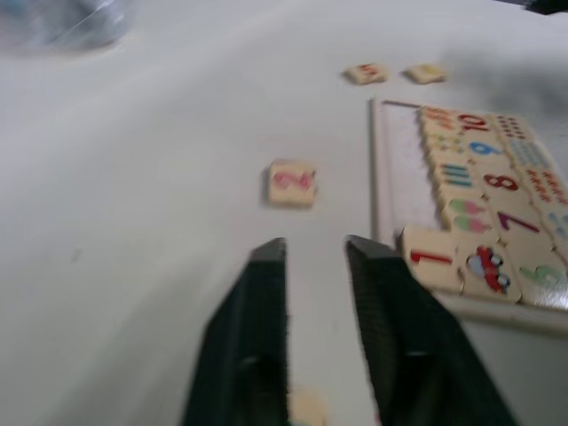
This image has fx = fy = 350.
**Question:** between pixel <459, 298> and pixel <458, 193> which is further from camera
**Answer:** pixel <458, 193>

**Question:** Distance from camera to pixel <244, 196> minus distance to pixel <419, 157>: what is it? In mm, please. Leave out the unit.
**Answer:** -40

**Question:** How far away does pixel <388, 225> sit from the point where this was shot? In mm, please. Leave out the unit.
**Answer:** 188

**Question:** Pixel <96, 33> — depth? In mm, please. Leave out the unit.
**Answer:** 305

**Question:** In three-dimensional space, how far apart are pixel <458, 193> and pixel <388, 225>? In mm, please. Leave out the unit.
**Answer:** 56

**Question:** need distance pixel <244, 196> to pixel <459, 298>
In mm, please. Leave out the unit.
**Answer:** 120

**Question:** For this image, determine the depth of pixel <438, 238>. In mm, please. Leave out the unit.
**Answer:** 181

